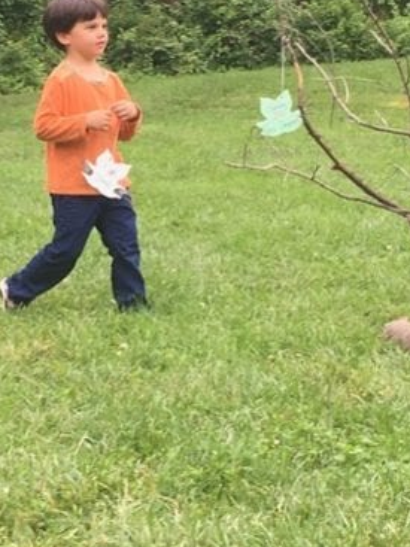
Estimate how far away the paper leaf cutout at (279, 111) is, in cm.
398.0
